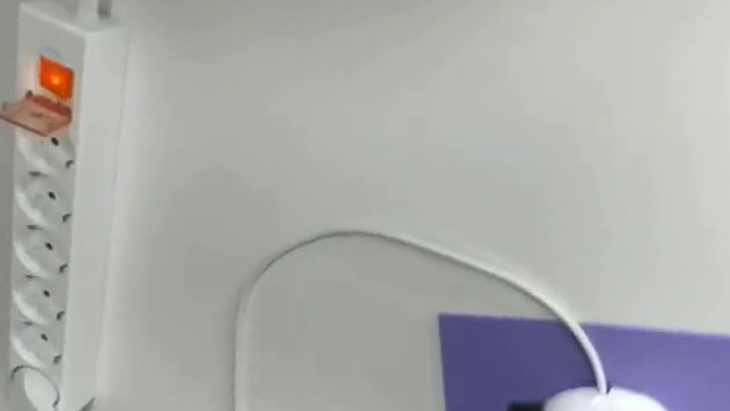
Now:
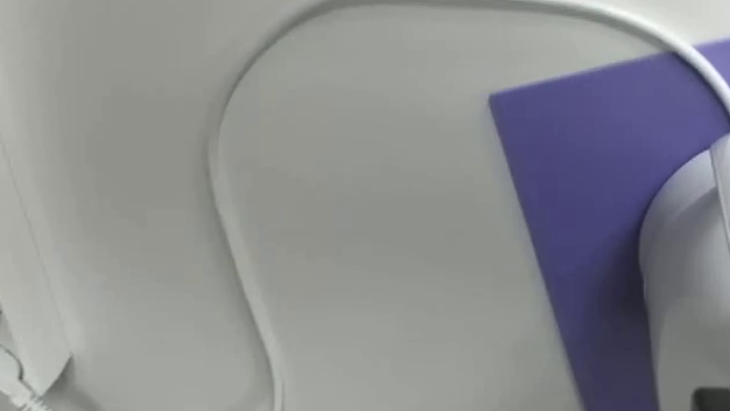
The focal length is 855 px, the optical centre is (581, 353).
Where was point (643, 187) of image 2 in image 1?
[529, 399]
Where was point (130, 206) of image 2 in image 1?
[177, 312]
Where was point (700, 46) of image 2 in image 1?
[584, 324]
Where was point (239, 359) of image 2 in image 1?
out of view
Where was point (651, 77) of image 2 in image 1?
[546, 334]
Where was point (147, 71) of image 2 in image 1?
[221, 236]
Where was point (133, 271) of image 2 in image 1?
[162, 354]
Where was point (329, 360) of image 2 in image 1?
out of view
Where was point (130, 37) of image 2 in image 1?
[218, 214]
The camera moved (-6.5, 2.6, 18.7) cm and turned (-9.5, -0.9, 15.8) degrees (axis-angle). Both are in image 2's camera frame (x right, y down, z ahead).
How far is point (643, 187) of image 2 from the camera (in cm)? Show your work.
Match in image 1: (529, 399)
Lens distortion: small
Corrected for the turn = (529, 399) rotated by (9.5, 0.9, -15.8) degrees = (537, 269)
Disparity in x = 537 - 643 = -106 px
Pixels from centre = 537 - 581 = -44 px
Depth = (focal length · move right - pixels from centre · move ahead) / disparity = (855 · (-6.5) - (-44) · 18.7) / (-106) = (-5557.5 - (-822.8)) / (-106) = -4734.7 / (-106) = 44.7 cm
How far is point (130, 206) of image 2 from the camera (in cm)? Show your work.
Match in image 1: (177, 312)
Lens distortion: small
Corrected for the turn = (177, 312) rotated by (9.5, 0.9, -15.8) degrees = (174, 282)
Disparity in y = 282 - 206 = 76 px
Pixels from centre = 282 - 353 = -71 px
Depth = (focal length · move down - pixels from centre · move ahead) / disparity = (855 · 2.6 - (-71) · 18.7) / 76 = (2223 - (-1327.7)) / 76 = 3550.7 / 76 = 46.7 cm
